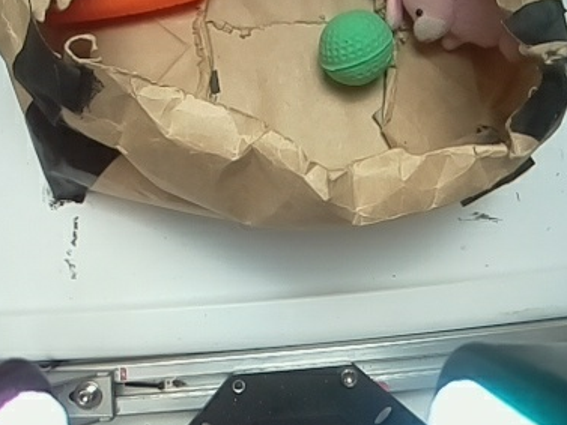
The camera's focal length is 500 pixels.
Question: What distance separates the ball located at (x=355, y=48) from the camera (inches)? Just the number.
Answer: 10.7

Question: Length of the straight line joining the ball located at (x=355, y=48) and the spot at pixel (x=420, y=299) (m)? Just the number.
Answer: 0.145

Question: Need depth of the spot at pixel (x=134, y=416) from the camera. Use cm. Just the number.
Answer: 27.4

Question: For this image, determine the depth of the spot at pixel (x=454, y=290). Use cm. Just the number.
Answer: 29.2

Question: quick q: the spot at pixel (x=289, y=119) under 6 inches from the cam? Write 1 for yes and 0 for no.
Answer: 0

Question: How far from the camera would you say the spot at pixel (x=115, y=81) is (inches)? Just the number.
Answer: 6.6

